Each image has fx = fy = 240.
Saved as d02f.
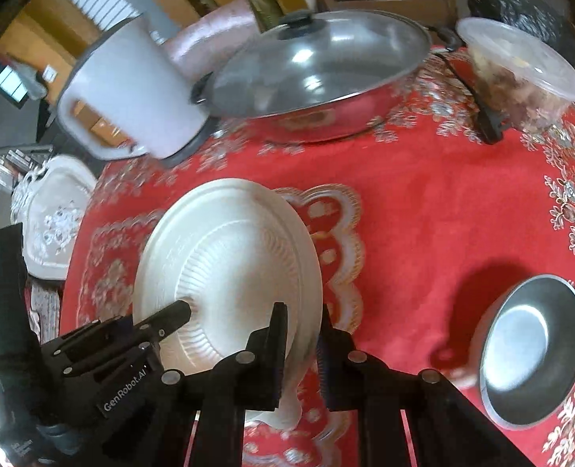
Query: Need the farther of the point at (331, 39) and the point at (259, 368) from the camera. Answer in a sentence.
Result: Of the two, the point at (331, 39) and the point at (259, 368), the farther is the point at (331, 39).
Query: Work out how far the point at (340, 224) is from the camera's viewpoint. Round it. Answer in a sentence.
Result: Judging by eye, the point at (340, 224) is 21 centimetres from the camera.
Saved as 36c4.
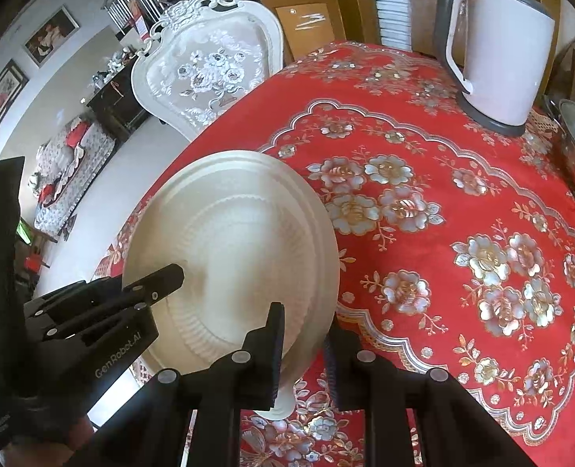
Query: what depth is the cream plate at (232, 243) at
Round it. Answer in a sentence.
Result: The cream plate at (232, 243) is at a depth of 17 centimetres.
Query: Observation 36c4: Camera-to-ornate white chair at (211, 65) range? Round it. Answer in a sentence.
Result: From the lens, the ornate white chair at (211, 65) is about 61 centimetres away.
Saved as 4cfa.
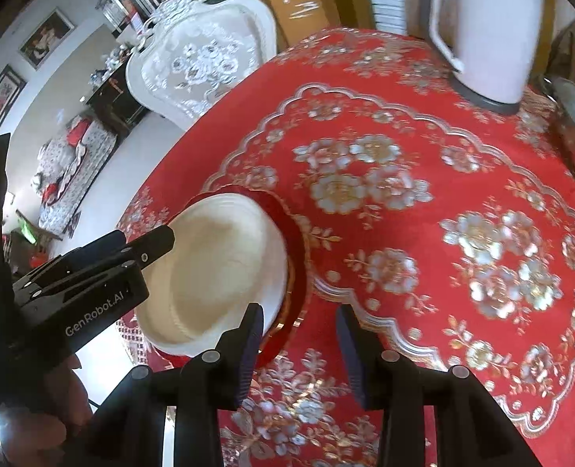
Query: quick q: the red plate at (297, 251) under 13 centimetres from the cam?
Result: Nope
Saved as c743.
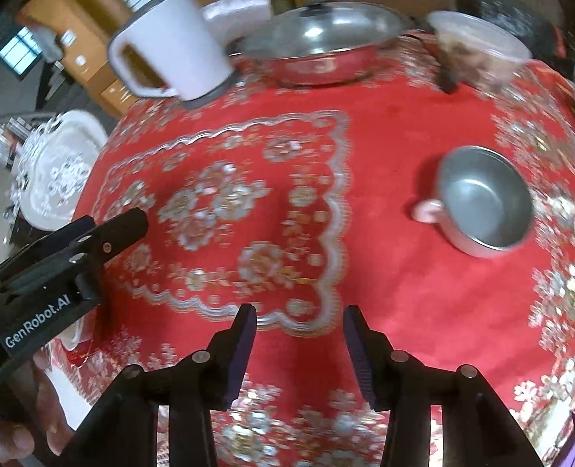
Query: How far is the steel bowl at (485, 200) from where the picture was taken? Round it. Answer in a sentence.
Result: The distance from the camera to the steel bowl at (485, 200) is 19 centimetres.
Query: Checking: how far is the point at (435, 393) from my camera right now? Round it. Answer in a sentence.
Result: The image puts the point at (435, 393) at a depth of 6 centimetres.
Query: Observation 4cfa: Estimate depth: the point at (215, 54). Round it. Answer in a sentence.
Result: The depth of the point at (215, 54) is 60 centimetres.
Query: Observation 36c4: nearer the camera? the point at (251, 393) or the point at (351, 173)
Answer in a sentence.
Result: Of the point at (351, 173) and the point at (251, 393), the one nearer the lens is the point at (251, 393).
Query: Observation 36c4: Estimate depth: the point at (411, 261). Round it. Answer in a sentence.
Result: In camera coordinates, the point at (411, 261) has a depth of 23 centimetres.
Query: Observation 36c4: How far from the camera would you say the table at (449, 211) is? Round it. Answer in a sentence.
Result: Judging by eye, the table at (449, 211) is 23 centimetres from the camera.
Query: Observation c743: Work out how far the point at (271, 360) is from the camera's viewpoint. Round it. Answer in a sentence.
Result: The distance between the lens and the point at (271, 360) is 21 centimetres.
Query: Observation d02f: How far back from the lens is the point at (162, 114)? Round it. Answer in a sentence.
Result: The camera depth at the point at (162, 114) is 29 centimetres.
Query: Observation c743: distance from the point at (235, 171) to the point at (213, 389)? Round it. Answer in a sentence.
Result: Measured in 3D, the distance from the point at (235, 171) to the point at (213, 389) is 28 centimetres.
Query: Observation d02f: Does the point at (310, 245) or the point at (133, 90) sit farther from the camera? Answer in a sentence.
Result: Comparing the point at (133, 90) and the point at (310, 245), the more distant object is the point at (133, 90).
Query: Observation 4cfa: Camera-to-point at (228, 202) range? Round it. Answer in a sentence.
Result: The z-distance from the camera to the point at (228, 202) is 21 centimetres.
